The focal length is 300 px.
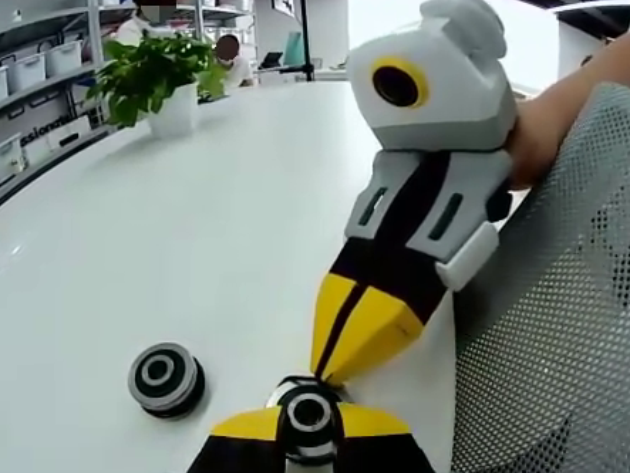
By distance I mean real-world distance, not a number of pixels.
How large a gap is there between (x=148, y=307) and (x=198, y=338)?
5.7 centimetres

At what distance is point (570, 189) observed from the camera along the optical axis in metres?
0.13

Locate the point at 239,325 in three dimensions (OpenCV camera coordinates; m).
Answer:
(-0.048, 0.056, 0.181)

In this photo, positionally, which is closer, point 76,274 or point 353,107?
point 76,274

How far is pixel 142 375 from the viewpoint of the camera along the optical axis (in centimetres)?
12.6

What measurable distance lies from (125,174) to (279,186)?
35.1 centimetres

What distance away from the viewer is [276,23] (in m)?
4.42

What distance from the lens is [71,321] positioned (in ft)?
0.60

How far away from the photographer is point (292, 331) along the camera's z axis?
0.18m

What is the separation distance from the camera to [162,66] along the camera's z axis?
54.9 cm

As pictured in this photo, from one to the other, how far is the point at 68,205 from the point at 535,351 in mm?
642

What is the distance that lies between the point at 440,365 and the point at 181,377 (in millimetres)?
142

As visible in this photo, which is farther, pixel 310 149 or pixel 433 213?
pixel 310 149

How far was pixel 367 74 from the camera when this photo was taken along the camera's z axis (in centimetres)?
12.4

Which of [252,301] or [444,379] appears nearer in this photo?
[444,379]

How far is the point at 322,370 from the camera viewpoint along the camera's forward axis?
12.4cm

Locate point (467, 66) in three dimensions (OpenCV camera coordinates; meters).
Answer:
(0.062, -0.073, 0.099)

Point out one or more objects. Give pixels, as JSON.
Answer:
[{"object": "rubber ring", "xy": [287, 398]}]
